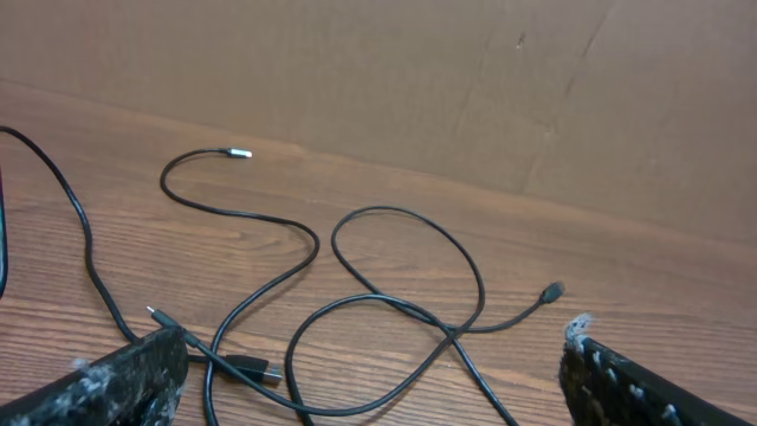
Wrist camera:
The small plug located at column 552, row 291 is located 15in from the end effector's fingertips.
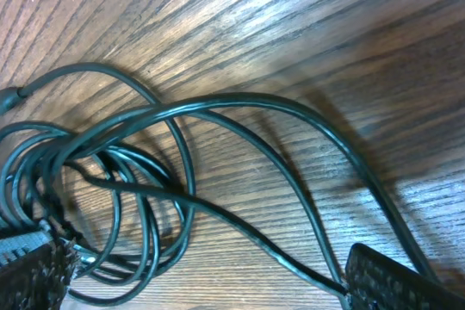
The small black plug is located 7in from the end effector's fingertips.
